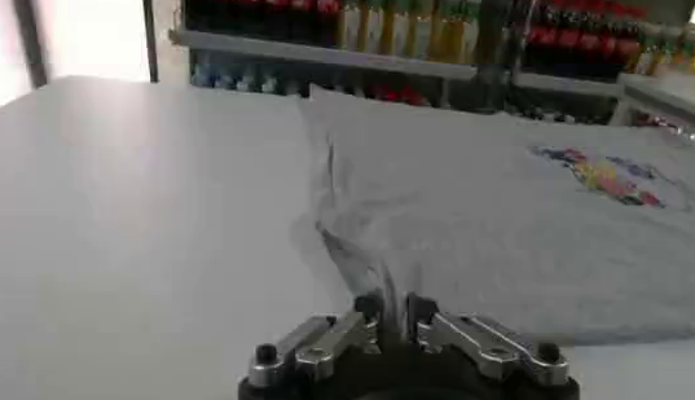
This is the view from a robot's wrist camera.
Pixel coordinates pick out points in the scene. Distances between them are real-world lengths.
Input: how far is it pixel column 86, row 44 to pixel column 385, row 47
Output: around 1.26 meters
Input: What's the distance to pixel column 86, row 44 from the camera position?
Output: around 1.75 meters
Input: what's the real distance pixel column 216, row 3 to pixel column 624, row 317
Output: around 1.21 meters
